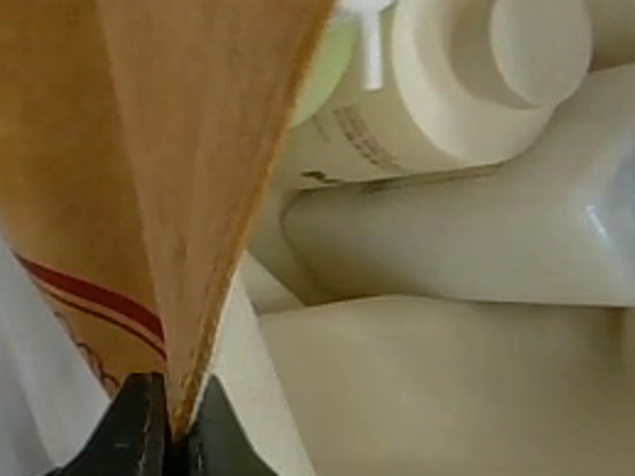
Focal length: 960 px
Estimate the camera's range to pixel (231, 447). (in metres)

about 0.109 m

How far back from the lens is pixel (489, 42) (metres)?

about 0.282 m

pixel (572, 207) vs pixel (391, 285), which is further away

pixel (391, 285)

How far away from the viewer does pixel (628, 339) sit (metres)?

about 0.351 m

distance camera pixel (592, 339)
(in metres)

about 0.356 m

